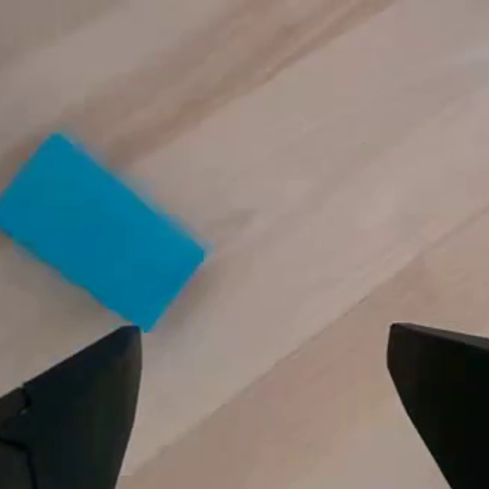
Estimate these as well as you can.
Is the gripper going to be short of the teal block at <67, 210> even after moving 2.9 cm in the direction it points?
yes
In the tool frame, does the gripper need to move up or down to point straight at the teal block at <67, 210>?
up
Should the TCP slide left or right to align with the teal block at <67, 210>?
left
